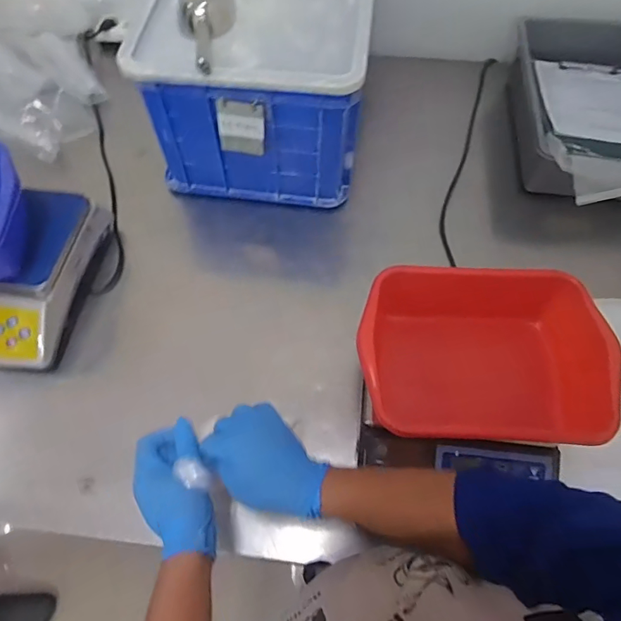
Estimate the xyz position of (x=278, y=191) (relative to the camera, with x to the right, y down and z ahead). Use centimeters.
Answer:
(-5.9, -21.9, 86.1)

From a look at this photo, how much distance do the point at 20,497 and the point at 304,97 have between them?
2.288 feet

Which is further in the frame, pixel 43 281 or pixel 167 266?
pixel 167 266

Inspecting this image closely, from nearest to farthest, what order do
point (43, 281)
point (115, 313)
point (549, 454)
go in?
point (549, 454)
point (43, 281)
point (115, 313)

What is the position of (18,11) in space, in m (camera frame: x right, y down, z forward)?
(-0.683, -0.699, 1.082)

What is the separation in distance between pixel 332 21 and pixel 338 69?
121 millimetres

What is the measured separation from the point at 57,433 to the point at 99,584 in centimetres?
89.8

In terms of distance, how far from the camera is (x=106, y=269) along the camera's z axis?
829mm

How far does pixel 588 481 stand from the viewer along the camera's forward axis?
649 mm

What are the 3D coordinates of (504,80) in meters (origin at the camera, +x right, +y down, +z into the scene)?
(0.439, -0.521, 1.056)

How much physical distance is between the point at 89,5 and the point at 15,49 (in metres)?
0.205

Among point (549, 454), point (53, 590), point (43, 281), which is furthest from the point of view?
point (53, 590)

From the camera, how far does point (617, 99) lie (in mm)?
844

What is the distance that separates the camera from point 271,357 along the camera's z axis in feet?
2.542

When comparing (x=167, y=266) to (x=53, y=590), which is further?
(x=53, y=590)

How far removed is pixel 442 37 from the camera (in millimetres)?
1130

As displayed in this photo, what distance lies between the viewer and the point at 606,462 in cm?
65.1

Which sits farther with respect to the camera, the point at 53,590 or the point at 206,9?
the point at 53,590

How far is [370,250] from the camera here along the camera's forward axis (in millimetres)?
817

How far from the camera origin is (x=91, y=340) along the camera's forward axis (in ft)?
2.525

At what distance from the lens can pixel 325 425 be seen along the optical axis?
27.57 inches

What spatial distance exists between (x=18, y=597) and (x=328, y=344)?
1.221 meters

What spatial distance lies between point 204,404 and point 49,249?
33.5 cm
